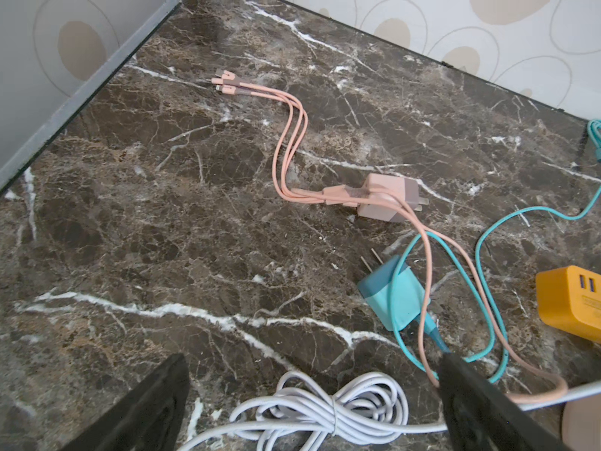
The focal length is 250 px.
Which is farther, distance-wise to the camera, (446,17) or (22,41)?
(446,17)

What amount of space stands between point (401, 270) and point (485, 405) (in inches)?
5.70

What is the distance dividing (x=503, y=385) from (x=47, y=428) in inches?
13.50

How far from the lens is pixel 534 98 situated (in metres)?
0.377

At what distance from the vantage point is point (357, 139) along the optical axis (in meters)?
0.287

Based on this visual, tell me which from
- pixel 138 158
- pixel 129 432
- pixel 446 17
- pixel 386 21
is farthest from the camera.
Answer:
pixel 386 21

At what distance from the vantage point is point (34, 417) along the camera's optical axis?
17.5cm

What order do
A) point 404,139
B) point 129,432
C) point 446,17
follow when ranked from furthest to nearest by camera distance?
point 446,17
point 404,139
point 129,432

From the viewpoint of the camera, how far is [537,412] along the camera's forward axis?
0.202 meters

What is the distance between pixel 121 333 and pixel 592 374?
1.327 feet

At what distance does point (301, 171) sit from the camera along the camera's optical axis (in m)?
0.264

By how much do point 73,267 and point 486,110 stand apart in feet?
1.580

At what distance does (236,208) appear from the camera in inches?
9.53

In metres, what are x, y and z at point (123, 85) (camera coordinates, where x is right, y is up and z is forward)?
(-0.191, 0.141, 0.282)

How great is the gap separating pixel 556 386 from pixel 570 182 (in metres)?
0.230

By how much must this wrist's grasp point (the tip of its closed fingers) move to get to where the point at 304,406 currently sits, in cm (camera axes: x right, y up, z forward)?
(-0.1, -6.4, 7.7)

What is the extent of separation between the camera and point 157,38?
0.312m

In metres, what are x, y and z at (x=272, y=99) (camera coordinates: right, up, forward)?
(-0.032, 0.137, 0.295)

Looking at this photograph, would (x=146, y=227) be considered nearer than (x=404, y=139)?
Yes

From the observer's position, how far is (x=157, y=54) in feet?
0.994

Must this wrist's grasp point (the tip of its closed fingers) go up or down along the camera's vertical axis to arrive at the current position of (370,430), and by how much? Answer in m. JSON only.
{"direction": "down", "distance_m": 0.085}

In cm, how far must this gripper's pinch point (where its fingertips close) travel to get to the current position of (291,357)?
11.7

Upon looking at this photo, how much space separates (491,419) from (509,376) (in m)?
0.209

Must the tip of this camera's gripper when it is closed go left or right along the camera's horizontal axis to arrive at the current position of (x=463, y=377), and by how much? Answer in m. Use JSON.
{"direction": "right", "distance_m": 0.048}

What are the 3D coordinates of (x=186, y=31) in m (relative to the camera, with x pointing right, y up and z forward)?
(-0.142, 0.227, 0.322)

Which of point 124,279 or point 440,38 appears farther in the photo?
point 440,38

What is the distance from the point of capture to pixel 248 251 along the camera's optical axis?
22.8cm
